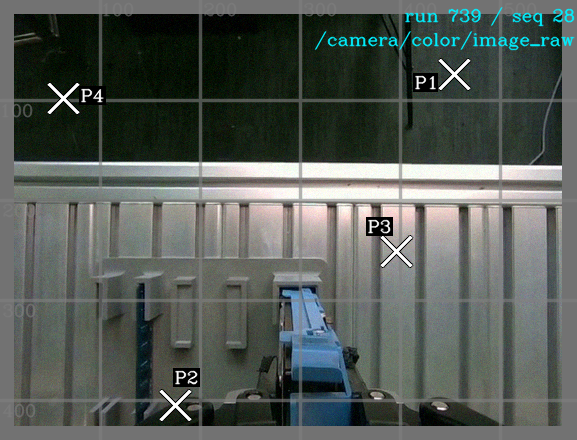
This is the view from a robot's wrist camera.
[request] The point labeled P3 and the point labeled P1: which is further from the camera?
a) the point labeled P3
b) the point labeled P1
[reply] b
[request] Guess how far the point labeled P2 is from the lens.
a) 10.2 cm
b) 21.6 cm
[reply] a
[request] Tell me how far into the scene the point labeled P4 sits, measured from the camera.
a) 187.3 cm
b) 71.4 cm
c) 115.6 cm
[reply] c
